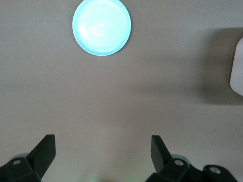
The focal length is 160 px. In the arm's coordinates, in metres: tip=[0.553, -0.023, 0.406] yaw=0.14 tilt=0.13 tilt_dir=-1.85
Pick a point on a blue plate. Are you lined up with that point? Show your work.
Blue plate: at (102, 25)
Going straight down, the gripper lands at: (116, 76)
Offset right in the picture ≈ -0.044 m
Offset up in the picture ≈ 0.169 m
Picture right, in the arm's axes = (cos(yaw), sin(yaw)) = (cos(0.14), sin(0.14)) = (0.990, 0.140)
Picture up, in the arm's axes = (-sin(yaw), cos(yaw)) = (-0.140, 0.990)
Move = offset right × picture right + offset up × picture up = -0.044 × (0.990, 0.140) + 0.169 × (-0.140, 0.990) = (-0.067, 0.161) m
Goal = tip + move = (0.553, -0.023) + (-0.067, 0.161) = (0.486, 0.138) m
Length of the move = √((-0.067)² + 0.161²) = 0.174 m
Lined up (within 0.02 m)? 0.174 ≥ 0.02, so no
